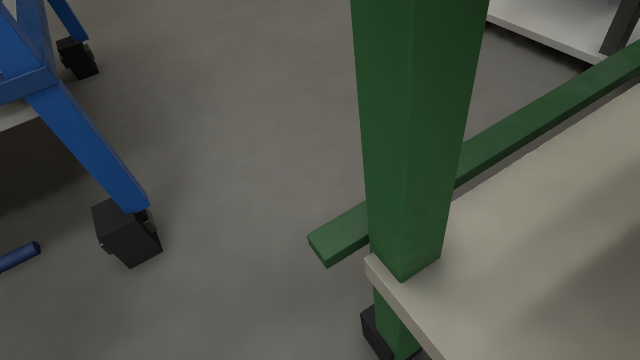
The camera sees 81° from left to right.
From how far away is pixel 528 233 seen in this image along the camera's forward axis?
398mm

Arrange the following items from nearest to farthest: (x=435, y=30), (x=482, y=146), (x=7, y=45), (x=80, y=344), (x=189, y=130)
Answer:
(x=435, y=30)
(x=482, y=146)
(x=7, y=45)
(x=80, y=344)
(x=189, y=130)

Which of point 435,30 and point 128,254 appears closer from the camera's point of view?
point 435,30

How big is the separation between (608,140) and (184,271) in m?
0.789

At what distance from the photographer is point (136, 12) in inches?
73.20

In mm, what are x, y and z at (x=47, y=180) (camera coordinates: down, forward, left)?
(1, 1099, 796)

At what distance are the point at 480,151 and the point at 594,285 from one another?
0.181 m

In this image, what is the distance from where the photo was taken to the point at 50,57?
0.608 m

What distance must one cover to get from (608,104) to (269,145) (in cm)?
77.0

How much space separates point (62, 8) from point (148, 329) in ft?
3.992

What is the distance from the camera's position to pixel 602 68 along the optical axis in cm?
52.8

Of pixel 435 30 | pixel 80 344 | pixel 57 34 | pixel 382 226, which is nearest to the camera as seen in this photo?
pixel 435 30

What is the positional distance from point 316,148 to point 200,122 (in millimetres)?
408

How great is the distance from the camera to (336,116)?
3.634 ft

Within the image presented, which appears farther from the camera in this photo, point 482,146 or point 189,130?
point 189,130

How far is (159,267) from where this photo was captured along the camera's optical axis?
84.3 cm

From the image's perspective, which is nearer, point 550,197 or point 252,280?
point 550,197

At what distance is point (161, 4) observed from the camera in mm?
1883

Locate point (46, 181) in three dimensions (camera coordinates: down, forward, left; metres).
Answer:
(0.004, 1.097, 0.797)

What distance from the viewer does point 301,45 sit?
141.4cm

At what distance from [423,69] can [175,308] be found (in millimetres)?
743

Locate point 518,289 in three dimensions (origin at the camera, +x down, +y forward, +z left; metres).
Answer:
(0.105, 0.361, -0.190)

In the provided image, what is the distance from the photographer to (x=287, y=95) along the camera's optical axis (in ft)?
3.979
